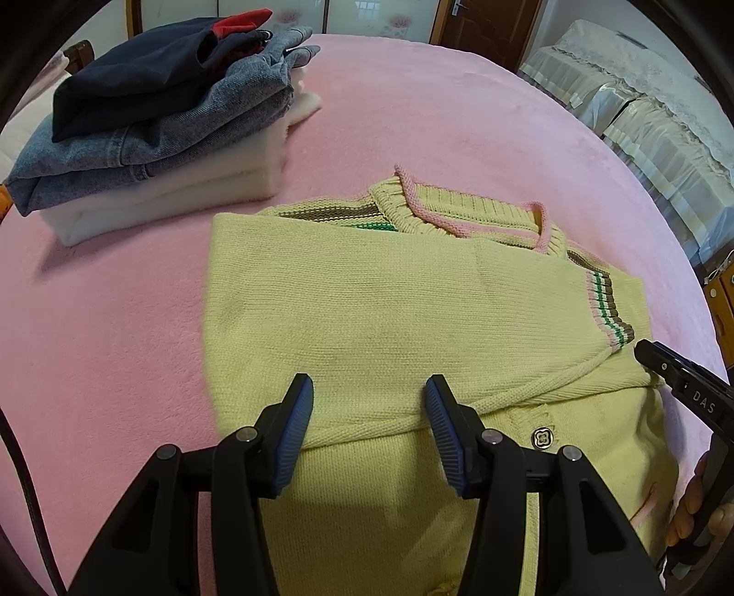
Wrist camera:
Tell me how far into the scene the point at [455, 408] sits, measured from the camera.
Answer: 0.093 m
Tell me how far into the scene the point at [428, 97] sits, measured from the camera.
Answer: 0.331 m
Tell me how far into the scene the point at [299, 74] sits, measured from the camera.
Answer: 0.224 m
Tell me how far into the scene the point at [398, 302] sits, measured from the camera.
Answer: 0.136 m
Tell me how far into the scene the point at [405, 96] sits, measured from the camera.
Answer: 0.323 m
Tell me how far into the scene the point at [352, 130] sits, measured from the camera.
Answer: 0.249 m
